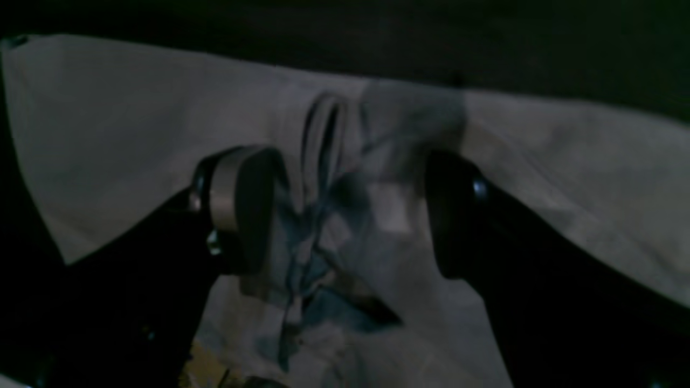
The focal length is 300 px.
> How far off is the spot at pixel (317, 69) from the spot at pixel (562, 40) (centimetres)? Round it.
9
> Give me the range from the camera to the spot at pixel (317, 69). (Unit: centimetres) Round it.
12
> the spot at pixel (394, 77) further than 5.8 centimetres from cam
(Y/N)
Y
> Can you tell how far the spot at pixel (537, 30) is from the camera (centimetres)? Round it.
10
